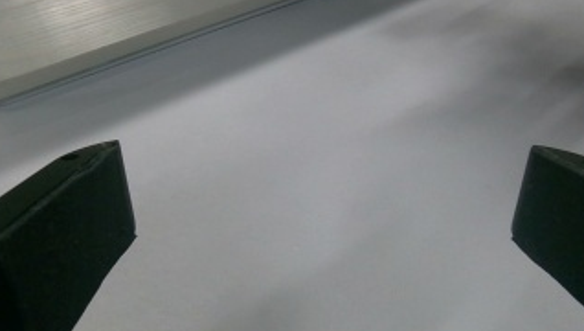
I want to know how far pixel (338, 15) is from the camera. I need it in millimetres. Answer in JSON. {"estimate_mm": 278}
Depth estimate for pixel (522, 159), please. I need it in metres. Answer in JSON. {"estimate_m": 0.20}
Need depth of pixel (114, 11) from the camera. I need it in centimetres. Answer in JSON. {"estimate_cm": 24}
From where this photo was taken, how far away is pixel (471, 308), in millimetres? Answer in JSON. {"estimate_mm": 151}
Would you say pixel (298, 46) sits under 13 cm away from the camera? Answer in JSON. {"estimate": false}
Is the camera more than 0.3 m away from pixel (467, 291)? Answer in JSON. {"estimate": false}
